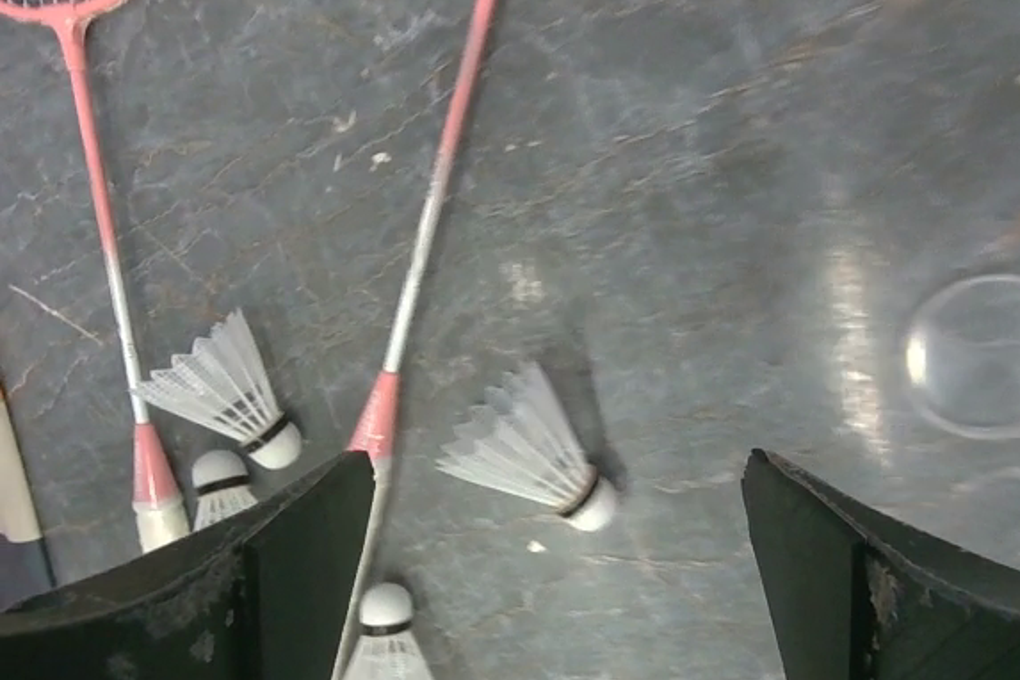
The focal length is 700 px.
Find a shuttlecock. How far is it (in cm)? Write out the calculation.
Position in the image: (216, 385)
Edge pixels: (190, 354), (275, 469)
Apparent size = √((275 - 190)² + (469 - 354)²) = 143 px
Actual size ≈ 7.4 cm
Depth = focal length × actual size / apparent size = 700 × 7.4 / 143 = 36.2 cm
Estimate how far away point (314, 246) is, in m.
0.344
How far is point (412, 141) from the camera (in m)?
0.317
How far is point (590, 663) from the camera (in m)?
0.361
